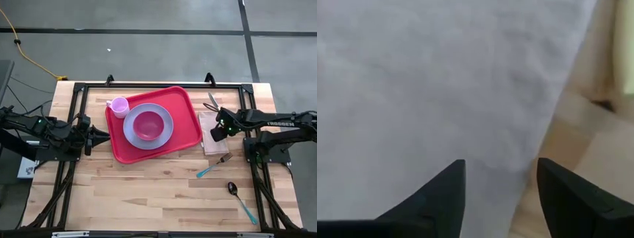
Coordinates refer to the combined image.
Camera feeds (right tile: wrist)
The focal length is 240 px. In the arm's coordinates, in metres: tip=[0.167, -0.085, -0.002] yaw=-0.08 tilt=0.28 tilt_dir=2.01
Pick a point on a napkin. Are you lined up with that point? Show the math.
Napkin: pixel (437, 90)
Spot straight below the gripper: (503, 160)
Offset right in the image ≈ -0.032 m
Offset up in the image ≈ 0.036 m
Image right, in the arm's axes = (cos(yaw), sin(yaw)) = (cos(-0.08), sin(-0.08)) = (0.997, -0.080)
Image up, in the arm's axes = (-sin(yaw), cos(yaw)) = (0.080, 0.997)
Move = offset right × image right + offset up × image up = -0.032 × (0.997, -0.080) + 0.036 × (0.080, 0.997) = (-0.029, 0.038) m
New position = tip + move = (0.167, -0.085) + (-0.029, 0.038) = (0.138, -0.047) m
Distance to move = √((-0.029)² + 0.038²) = 0.048 m
Lined up (within 0.02 m)? 0.048 ≥ 0.02, so no
